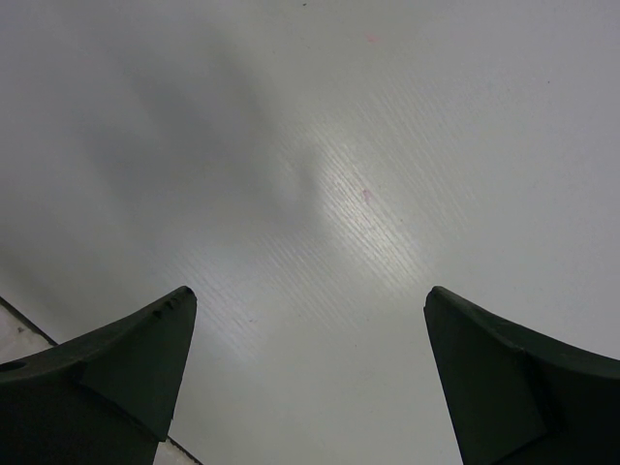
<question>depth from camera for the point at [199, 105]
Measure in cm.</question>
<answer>around 26 cm</answer>
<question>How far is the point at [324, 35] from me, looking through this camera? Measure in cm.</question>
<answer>around 26 cm</answer>
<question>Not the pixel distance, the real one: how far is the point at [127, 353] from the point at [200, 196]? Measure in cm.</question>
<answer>around 20 cm</answer>
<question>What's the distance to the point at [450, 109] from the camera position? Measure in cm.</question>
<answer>around 28 cm</answer>
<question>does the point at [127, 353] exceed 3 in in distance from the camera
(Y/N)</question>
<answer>Y</answer>
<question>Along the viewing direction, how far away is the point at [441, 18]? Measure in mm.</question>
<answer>around 267 mm</answer>
